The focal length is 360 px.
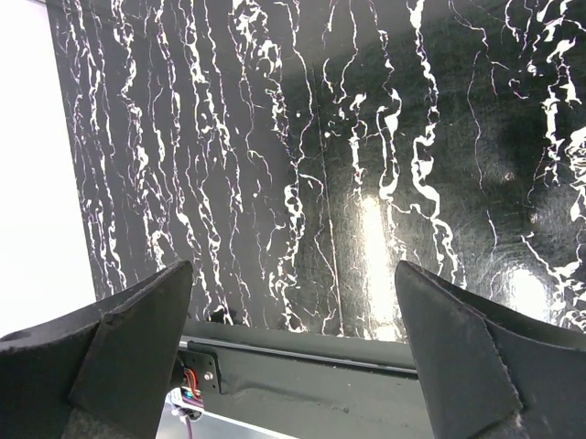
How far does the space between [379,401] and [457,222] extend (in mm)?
242

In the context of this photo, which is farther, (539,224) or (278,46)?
(278,46)

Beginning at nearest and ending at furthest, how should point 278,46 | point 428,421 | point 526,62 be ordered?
point 526,62, point 428,421, point 278,46

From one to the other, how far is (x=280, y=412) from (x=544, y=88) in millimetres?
519

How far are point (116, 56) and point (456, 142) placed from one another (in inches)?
23.25

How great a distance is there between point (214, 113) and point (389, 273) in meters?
0.336

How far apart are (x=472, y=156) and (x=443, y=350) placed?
11.98 inches

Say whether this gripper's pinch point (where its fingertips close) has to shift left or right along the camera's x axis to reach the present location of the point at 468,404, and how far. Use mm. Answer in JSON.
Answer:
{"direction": "right", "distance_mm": 45}

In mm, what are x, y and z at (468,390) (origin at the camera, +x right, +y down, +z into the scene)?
(43, 42, 89)

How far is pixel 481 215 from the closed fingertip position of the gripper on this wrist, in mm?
283

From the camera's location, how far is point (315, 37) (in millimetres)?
428

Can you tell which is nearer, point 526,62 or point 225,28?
point 526,62

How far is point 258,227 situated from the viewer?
1.675 feet

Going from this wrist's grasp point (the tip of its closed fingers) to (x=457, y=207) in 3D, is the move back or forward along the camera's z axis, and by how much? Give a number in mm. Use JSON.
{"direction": "forward", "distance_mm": 221}

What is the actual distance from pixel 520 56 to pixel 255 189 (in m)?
0.336

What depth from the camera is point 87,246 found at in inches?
30.10

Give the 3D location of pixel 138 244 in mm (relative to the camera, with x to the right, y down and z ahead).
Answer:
(-294, 40, 665)

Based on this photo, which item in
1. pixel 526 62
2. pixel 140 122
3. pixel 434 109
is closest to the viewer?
pixel 526 62

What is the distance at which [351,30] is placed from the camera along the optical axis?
1.326 ft

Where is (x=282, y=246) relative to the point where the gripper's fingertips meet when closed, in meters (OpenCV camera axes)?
(-0.018, 0.012, 0.344)

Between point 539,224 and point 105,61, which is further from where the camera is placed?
point 105,61

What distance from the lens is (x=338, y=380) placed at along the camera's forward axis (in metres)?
0.471

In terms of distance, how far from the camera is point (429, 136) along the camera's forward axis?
0.375 metres

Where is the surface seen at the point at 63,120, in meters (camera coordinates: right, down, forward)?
(-0.494, -0.219, 0.752)

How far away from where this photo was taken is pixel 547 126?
0.321 metres

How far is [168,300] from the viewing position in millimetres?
123

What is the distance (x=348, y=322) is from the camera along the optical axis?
0.455 meters
